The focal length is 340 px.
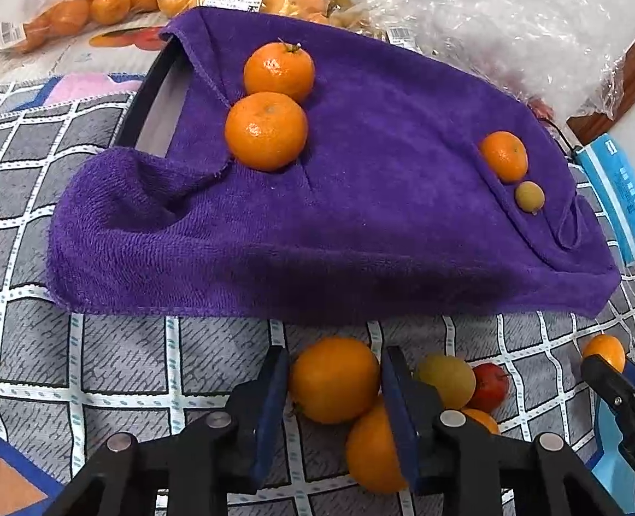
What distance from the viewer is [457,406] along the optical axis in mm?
122

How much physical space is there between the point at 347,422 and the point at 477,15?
0.334 meters

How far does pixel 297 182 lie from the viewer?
164 millimetres

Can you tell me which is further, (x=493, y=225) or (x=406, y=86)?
(x=406, y=86)

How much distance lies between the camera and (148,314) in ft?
0.385

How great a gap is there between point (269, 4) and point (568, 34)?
0.280m

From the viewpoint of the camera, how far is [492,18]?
0.725 ft

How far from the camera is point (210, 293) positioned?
11.4cm

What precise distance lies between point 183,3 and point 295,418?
1.089 ft

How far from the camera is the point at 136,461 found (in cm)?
6.1

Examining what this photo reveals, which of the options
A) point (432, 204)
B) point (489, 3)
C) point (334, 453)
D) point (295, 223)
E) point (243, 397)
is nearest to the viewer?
point (243, 397)

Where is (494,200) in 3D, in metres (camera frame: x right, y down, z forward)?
(0.127, -0.042, 0.217)

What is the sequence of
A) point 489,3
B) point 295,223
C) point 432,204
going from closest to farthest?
point 295,223 → point 432,204 → point 489,3

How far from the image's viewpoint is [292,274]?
11.3 cm

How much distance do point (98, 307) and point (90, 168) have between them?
52mm

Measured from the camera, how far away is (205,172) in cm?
14.7

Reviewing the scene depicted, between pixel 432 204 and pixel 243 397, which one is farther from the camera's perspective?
pixel 432 204

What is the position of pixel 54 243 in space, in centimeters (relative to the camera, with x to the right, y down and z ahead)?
(-9.6, -0.6, 9.5)

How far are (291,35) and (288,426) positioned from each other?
24.7 cm

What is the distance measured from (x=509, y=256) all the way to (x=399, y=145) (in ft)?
0.337

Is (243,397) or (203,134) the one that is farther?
(203,134)

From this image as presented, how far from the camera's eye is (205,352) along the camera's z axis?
120 millimetres

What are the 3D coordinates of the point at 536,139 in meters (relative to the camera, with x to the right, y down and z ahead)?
(0.209, -0.118, 0.261)
